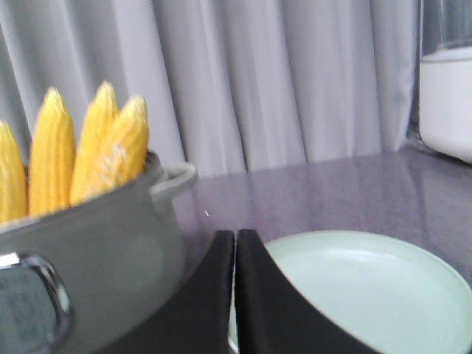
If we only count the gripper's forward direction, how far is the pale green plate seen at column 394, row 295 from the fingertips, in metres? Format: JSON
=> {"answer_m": 0.15}
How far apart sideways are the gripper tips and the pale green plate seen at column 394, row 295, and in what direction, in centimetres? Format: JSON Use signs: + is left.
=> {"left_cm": -13}
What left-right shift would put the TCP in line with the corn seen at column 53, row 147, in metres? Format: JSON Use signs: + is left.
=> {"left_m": 0.20}
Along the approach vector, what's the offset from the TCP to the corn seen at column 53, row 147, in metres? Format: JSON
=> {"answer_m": 0.30}
